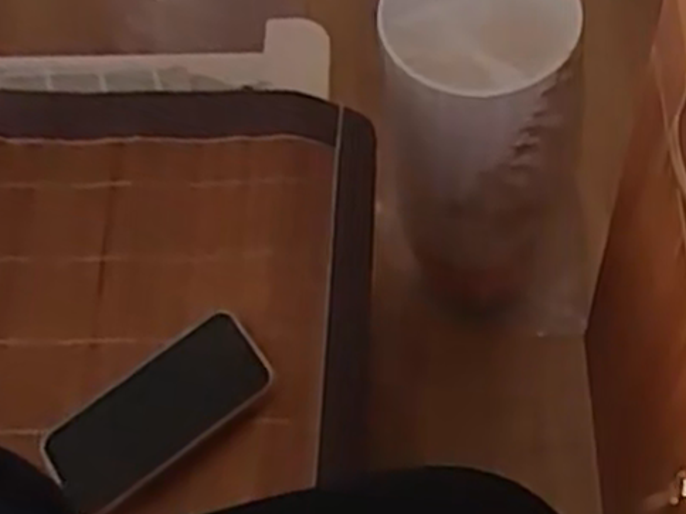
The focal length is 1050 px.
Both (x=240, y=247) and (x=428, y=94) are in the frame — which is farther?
(x=428, y=94)

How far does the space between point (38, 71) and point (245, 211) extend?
23.9 cm

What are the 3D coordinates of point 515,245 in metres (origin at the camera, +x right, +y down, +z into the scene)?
(0.167, -0.011, 1.004)

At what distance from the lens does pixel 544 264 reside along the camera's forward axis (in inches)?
40.41

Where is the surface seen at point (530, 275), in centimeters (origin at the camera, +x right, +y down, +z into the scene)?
(19.1, 1.9, 105.1)

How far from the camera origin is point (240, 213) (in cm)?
76.9

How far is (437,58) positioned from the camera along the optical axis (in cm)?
84.4

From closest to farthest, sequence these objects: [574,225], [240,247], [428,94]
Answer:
[240,247], [428,94], [574,225]

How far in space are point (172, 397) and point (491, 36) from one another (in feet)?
1.224

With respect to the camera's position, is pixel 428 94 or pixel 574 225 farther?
pixel 574 225

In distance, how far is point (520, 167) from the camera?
904 mm

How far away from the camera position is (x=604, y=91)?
1.552 m

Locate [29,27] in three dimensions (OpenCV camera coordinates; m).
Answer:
(-0.384, -0.288, 1.397)

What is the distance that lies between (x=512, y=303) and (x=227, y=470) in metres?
0.526

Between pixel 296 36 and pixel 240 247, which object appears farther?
pixel 296 36

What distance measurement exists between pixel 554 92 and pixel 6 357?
45.4cm

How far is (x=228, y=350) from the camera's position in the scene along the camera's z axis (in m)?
0.713

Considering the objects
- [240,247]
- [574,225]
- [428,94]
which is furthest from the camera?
[574,225]

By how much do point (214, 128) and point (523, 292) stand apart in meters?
0.420

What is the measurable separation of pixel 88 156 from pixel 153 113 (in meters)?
0.057

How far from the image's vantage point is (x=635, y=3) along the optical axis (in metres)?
1.535

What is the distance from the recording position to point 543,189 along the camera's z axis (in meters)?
0.926

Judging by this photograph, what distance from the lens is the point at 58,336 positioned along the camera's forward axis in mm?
758
